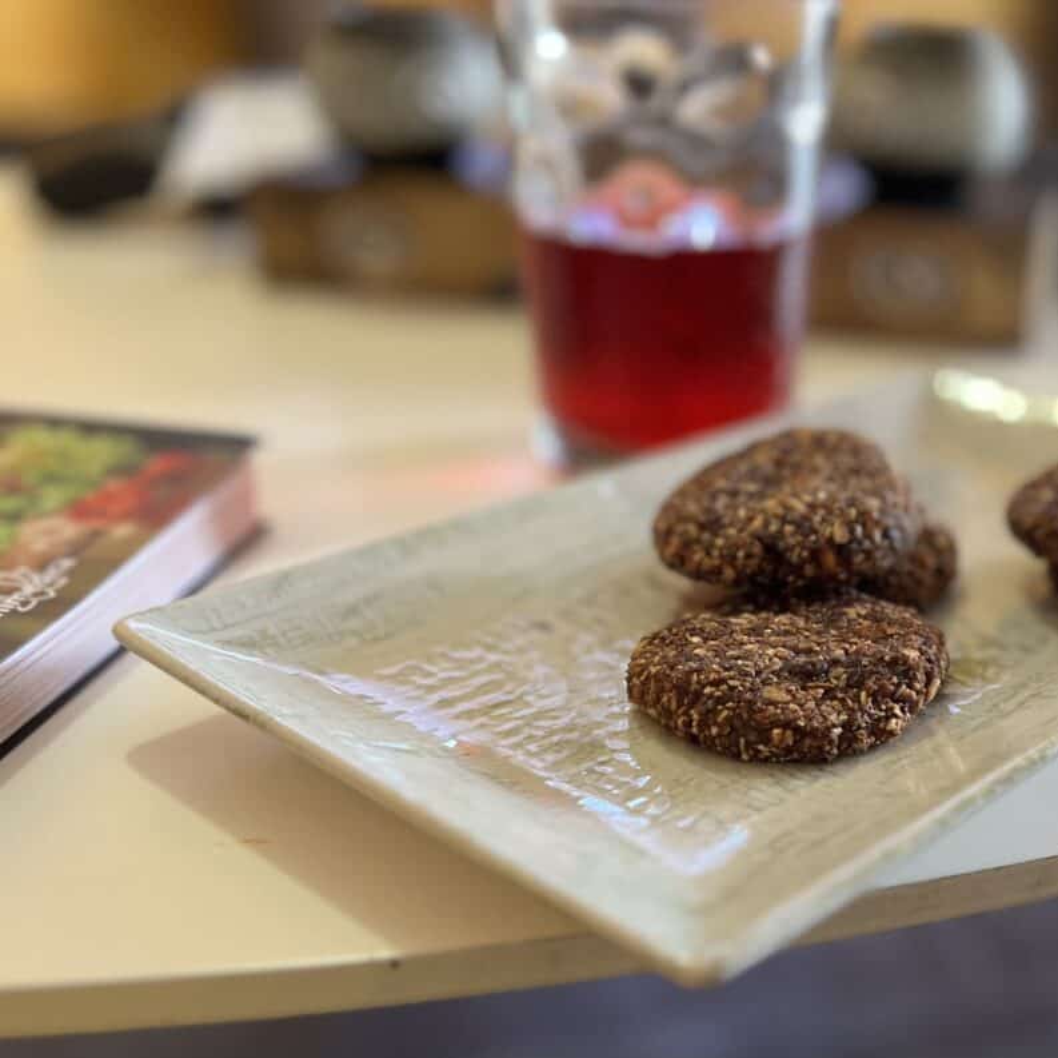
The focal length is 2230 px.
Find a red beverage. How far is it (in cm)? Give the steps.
Pixel: (662, 338)
Endpoints: (538, 348), (803, 324)
Span in pixels = √((803 − 538)² + (348 − 324)²) = 266 px
Real span ≈ 7.2 cm
Distance = focal length × real span ÷ span in pixels = 2230 × 7.2 ÷ 266 = 60.4 cm
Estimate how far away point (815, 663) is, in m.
0.417
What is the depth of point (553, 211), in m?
0.596
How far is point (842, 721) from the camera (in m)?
0.408
